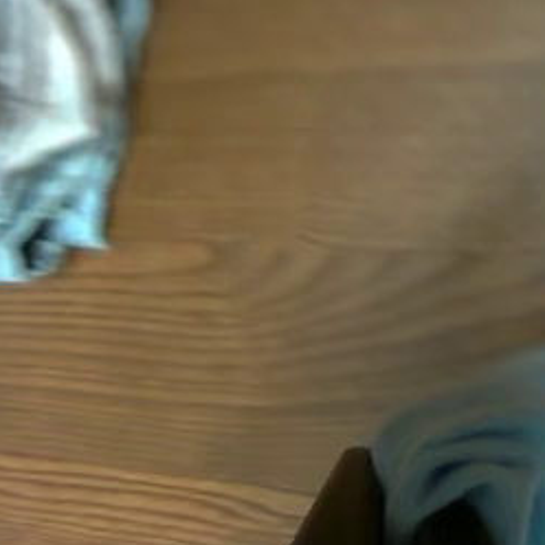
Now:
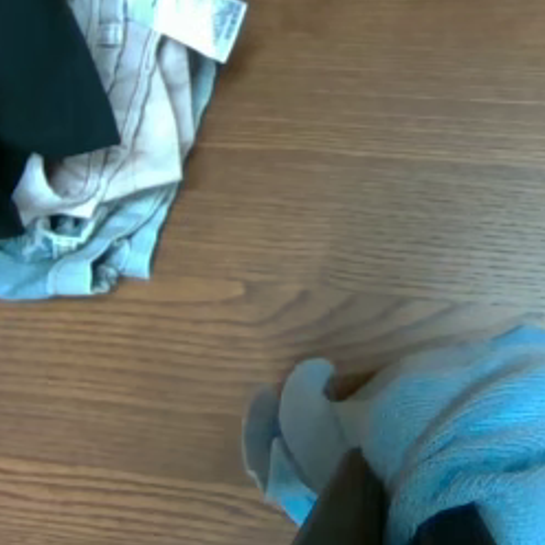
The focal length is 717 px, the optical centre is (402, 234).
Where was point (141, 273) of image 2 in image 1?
[92, 244]
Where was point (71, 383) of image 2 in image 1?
[43, 372]
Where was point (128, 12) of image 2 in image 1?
out of view
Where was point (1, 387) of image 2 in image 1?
out of view
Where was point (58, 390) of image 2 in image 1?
[31, 379]
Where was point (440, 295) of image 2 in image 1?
[450, 245]
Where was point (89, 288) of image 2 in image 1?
[16, 274]
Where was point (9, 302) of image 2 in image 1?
out of view
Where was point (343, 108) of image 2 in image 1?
[309, 7]
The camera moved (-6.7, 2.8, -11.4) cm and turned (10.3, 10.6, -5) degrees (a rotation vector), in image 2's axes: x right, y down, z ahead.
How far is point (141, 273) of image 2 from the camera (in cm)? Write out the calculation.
Match in image 1: (92, 244)
Lens distortion: small
Without the rotation = (92, 244) rotated by (-10.3, -10.6, 5) degrees = (-94, 346)
Disparity in x = -94 − 141 = -235 px
Pixels from centre = -94 − 402 = -496 px
Depth = (focal length × move right − pixels from centre × move ahead) / disparity = (717 × (-6.7) − (-496) × (-11.4)) / (-235) = (-4803.9 − 5654.4) / (-235) = -10458.3 / (-235) = 44.5 cm
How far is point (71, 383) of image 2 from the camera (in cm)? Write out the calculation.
Match in image 1: (43, 372)
Lens distortion: small
Without the rotation = (43, 372) rotated by (-10.3, -10.6, 5) degrees = (-188, 495)
Disparity in x = -188 − 71 = -259 px
Pixels from centre = -188 − 402 = -590 px
Depth = (focal length × move right − pixels from centre × move ahead) / disparity = (717 × (-6.7) − (-590) × (-11.4)) / (-259) = (-4803.9 − 6726) / (-259) = -11529.9 / (-259) = 44.5 cm
